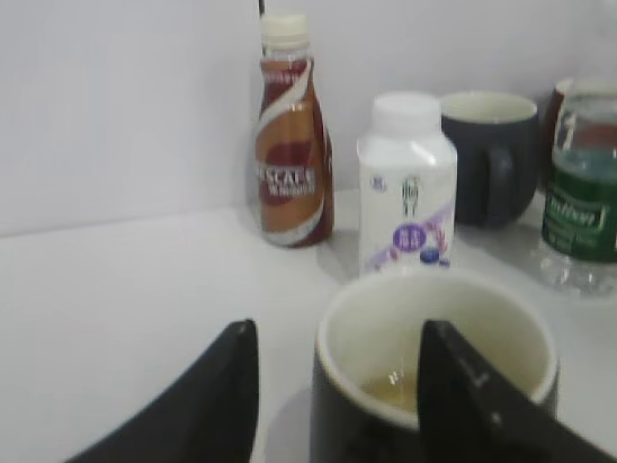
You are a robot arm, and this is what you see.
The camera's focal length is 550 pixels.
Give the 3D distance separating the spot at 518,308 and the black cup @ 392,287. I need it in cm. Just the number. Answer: 4.6
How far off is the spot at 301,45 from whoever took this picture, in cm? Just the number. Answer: 36.1
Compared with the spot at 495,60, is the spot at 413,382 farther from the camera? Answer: no
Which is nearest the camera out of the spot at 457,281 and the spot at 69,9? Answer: spot at 457,281
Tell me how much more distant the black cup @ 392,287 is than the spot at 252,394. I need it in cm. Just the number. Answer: 10.2
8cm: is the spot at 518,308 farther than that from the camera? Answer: yes
